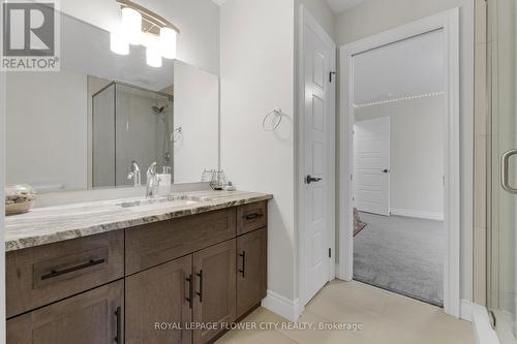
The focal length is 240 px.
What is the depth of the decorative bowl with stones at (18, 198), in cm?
110.2
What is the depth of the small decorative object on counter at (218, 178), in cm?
210.4
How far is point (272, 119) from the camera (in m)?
1.78
